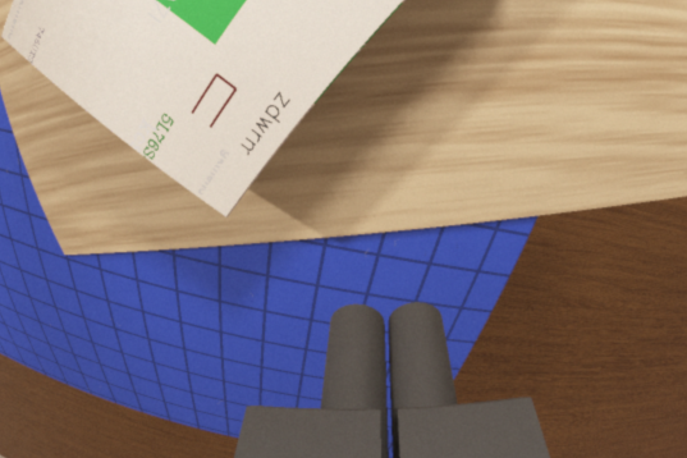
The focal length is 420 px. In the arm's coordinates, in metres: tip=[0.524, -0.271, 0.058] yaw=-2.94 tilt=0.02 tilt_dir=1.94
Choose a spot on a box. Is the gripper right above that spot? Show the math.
Box: at (223, 8)
Spot straight below the gripper: (379, 127)
Offset right in the image: about -0.063 m
Offset up in the image: about 0.067 m
Image right, in the arm's axes = (cos(yaw), sin(yaw)) = (cos(-2.94), sin(-2.94)) = (-0.980, -0.200)
Image up, in the arm's axes = (-sin(yaw), cos(yaw)) = (0.200, -0.980)
Move = offset right * image right + offset up * image up = -0.063 * (-0.980, -0.200) + 0.067 * (0.200, -0.980) = (0.075, -0.053) m
Goal = tip + move = (0.524, -0.271) + (0.075, -0.053) = (0.599, -0.324) m
Distance to move = sqrt(0.075^2 + (-0.053)^2) = 0.092 m
Lined up (within 0.02 m)? 0.092 >= 0.02, so no
